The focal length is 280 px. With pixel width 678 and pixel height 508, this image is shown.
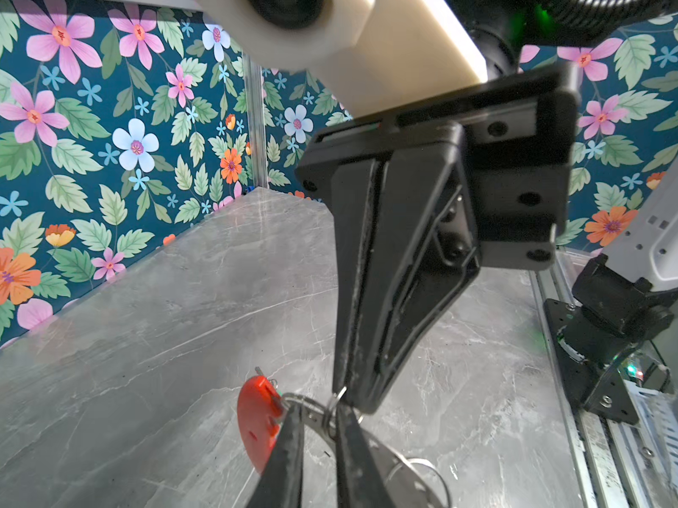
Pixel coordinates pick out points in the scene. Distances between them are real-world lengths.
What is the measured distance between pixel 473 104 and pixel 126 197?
1.987 feet

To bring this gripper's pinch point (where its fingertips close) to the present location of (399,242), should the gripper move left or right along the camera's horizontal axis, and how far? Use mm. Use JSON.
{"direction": "right", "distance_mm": 25}

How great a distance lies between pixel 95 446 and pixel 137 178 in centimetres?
42.0

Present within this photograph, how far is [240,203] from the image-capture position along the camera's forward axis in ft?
2.437

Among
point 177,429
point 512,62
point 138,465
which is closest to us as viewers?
point 512,62

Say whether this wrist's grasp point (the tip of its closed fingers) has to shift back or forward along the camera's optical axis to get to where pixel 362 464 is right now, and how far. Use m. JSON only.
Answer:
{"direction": "back", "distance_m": 0.029}

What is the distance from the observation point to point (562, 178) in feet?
0.329

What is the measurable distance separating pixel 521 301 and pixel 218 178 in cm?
71.8

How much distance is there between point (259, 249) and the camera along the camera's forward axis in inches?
23.27

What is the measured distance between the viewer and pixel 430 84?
4.03 inches

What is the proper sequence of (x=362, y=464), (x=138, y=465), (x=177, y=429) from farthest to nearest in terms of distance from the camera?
(x=177, y=429) → (x=138, y=465) → (x=362, y=464)

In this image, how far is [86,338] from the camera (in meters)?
0.389

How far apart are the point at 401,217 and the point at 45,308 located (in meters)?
0.598

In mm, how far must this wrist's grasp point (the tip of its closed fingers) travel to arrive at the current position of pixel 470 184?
96

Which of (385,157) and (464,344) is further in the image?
(464,344)

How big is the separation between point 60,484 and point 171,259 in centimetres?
35.2

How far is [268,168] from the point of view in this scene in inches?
34.24

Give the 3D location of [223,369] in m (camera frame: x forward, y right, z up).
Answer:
(0.375, -0.157, -0.147)

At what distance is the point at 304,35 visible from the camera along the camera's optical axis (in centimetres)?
7.1

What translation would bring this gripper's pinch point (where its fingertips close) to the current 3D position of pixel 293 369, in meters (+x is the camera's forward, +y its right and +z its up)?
(0.293, -0.057, -0.097)

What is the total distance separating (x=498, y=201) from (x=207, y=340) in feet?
1.356

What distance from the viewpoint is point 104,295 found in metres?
0.454

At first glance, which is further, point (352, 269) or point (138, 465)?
point (138, 465)

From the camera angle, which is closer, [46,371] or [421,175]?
[421,175]

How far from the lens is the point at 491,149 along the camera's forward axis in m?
0.106

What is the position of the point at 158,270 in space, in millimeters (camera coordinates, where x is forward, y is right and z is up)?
(514, -340, -30)

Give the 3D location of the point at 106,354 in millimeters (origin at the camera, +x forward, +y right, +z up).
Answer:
(373, -322, -130)
